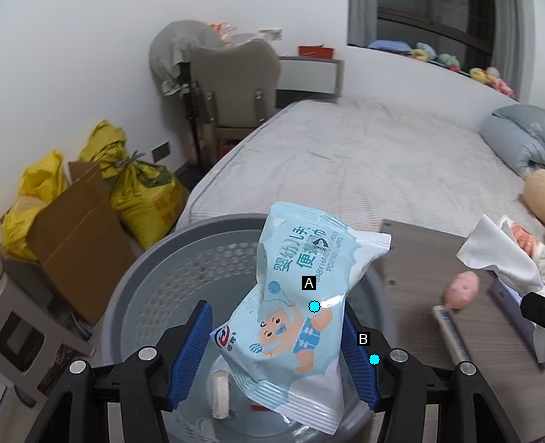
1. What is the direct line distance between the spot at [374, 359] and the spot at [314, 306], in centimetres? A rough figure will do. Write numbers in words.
Three centimetres
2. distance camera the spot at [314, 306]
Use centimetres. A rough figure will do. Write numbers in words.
Ten centimetres
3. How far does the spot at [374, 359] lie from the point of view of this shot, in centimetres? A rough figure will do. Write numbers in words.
Seven centimetres
